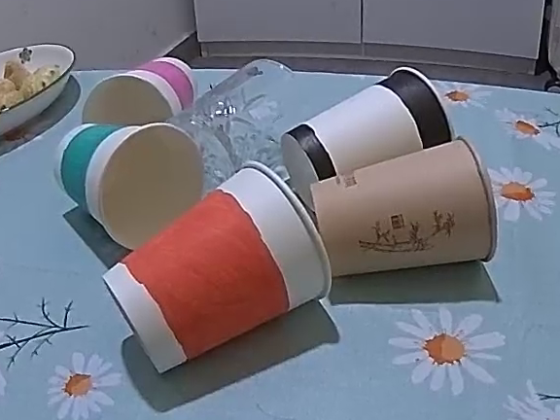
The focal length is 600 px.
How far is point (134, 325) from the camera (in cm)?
24.2
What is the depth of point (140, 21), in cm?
140.5
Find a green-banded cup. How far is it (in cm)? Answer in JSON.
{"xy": [133, 183], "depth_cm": 32.0}
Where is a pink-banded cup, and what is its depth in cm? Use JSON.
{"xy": [143, 92], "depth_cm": 38.4}
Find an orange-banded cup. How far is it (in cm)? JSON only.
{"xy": [221, 277], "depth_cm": 25.7}
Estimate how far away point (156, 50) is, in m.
1.51
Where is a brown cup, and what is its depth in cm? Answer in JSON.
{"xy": [410, 219], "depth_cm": 29.4}
